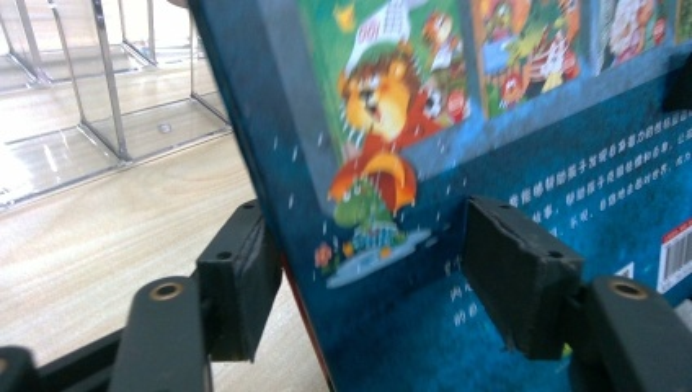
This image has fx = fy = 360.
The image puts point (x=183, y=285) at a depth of 67mm.
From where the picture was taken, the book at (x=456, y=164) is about 107mm away.
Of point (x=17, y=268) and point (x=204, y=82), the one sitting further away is point (x=204, y=82).
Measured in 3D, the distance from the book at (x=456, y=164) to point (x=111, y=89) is 270mm.
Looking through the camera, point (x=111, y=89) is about 263mm away.
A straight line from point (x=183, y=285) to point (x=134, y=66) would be 294mm long.
